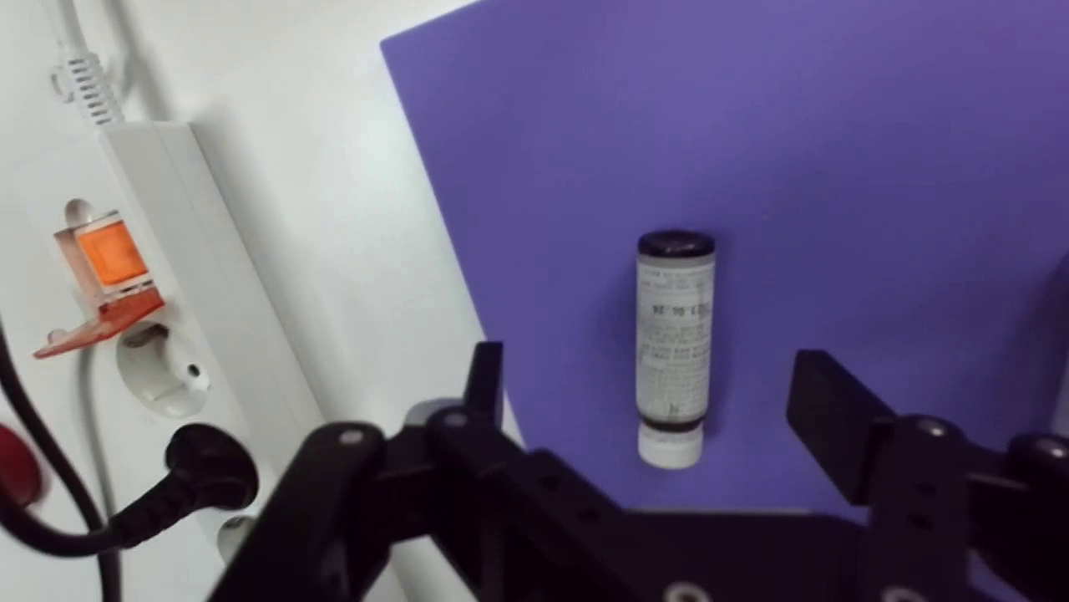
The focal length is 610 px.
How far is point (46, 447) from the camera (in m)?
0.285
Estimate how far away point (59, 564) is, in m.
0.339
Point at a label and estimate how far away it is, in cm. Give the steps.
Pixel: (673, 345)
Edge pixels: (637, 338), (711, 339)
Apparent size = √((711 − 637)² + (339 − 338)²) = 74 px
Actual size ≈ 2.4 cm
Distance from the camera = focal length × actual size / apparent size = 610 × 2.4 / 74 = 19.8 cm
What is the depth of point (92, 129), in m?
0.217
